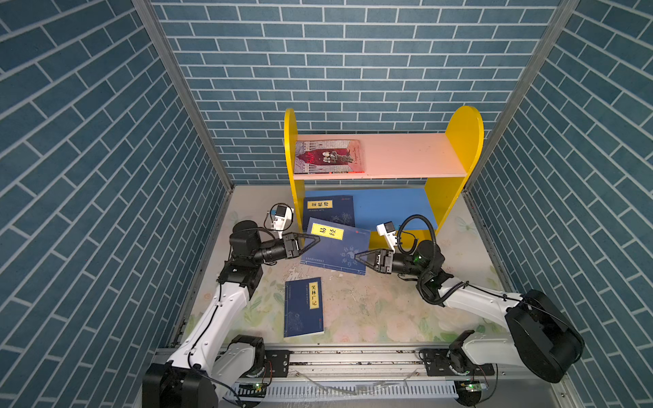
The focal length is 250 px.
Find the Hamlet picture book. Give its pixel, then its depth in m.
(319, 156), 0.738 m
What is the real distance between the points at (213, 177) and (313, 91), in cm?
61.5
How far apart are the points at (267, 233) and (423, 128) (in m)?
0.790
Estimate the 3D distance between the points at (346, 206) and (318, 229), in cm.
23.8
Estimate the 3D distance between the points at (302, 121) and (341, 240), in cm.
55.6
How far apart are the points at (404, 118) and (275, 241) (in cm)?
71.3
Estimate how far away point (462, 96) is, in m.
0.942
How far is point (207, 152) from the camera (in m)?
1.104
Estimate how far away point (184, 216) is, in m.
0.921
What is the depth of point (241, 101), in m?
0.958
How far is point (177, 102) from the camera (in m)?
0.898
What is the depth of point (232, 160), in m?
1.181
